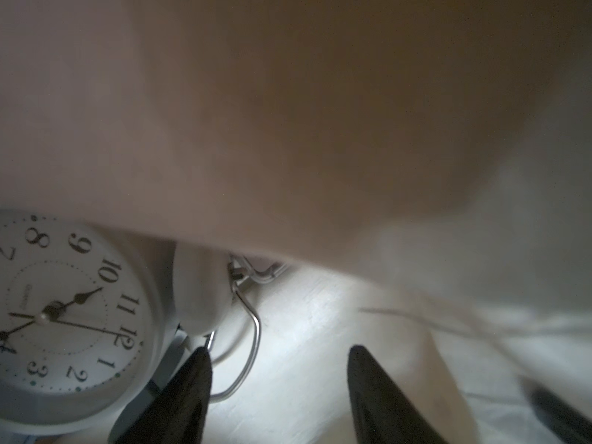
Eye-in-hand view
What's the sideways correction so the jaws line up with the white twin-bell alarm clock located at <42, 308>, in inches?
From here, 4.3 in left.
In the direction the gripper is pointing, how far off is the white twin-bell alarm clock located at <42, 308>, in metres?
Around 0.023 m to go.
